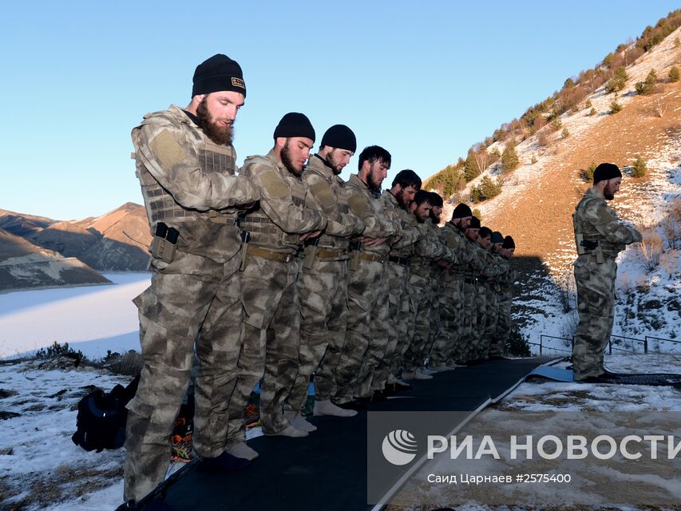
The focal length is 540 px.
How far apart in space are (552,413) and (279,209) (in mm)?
3414

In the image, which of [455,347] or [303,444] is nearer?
[303,444]

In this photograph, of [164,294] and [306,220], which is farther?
[306,220]

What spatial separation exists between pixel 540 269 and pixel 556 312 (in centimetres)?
320

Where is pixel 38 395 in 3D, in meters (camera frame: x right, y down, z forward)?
(-4.08, 1.90, 7.50)

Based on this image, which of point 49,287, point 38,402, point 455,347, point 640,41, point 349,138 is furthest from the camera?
point 49,287

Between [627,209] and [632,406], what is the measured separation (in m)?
20.2

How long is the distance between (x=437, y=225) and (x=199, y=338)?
533 cm

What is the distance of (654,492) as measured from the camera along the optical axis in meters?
3.15

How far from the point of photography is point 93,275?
62.0 m

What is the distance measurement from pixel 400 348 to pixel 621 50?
48923mm

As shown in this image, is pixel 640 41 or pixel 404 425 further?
pixel 640 41

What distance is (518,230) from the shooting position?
25164mm

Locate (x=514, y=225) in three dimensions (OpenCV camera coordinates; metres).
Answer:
(8.49, -1.45, 25.60)

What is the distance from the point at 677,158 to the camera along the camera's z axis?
2463 centimetres

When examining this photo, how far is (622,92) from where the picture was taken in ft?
112

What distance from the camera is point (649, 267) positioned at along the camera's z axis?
19477mm

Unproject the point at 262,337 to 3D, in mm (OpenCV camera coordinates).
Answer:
(-564, 598, 3954)

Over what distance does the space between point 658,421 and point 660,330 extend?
1305 cm

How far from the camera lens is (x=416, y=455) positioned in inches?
149

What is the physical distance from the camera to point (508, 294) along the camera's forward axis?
1184 cm

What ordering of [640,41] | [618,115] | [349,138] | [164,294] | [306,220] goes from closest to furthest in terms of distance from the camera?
[164,294] < [306,220] < [349,138] < [618,115] < [640,41]

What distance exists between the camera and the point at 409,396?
20.1 ft
